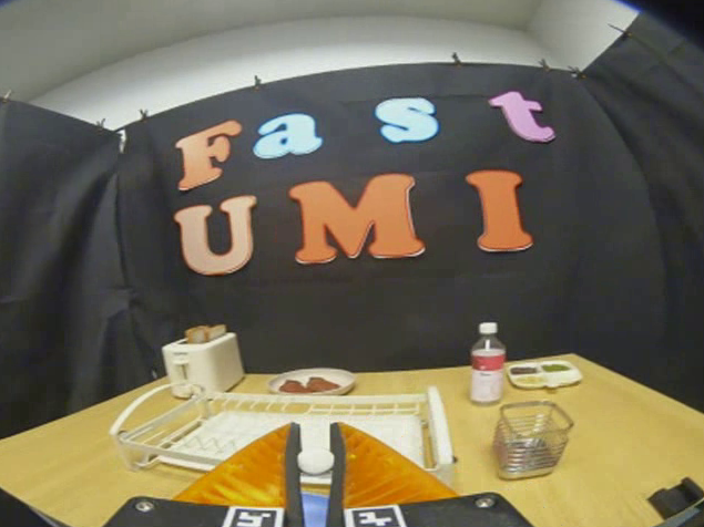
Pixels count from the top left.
How far does the cream toaster seen at (203, 362) lie from the point of view of this shot?
Answer:
68.8 cm.
For this image, determine the depth of the divided tray seen at (543, 373).
Answer:
68.9 cm.
what depth is the point at (90, 217) at
Answer:
95.2 cm.
dist the point at (90, 217) to the divided tray seen at (543, 373)?
Answer:
137.4 cm.
Looking at this photo, what's the depth of the point at (565, 171)?
Answer:
89.5 cm.
Work out how far the point at (80, 314) is from the camera's viewpoint.
Answer:
87.3 cm.
Please compute the straight-line distance between the point at (80, 314) and the cream toaster seen at (203, 362).
Answer:
55.0 cm.
